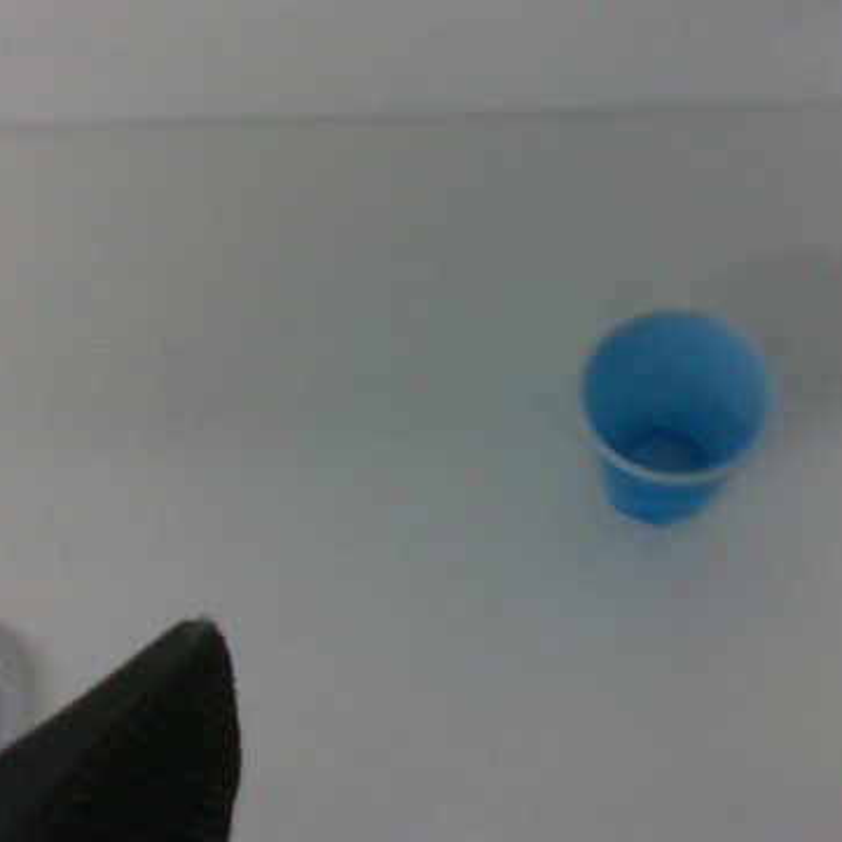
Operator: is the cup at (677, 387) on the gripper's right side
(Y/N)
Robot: Y
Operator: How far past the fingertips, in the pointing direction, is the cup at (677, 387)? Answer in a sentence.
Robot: The approach-axis offset between the TCP and the cup at (677, 387) is 30.5 centimetres.
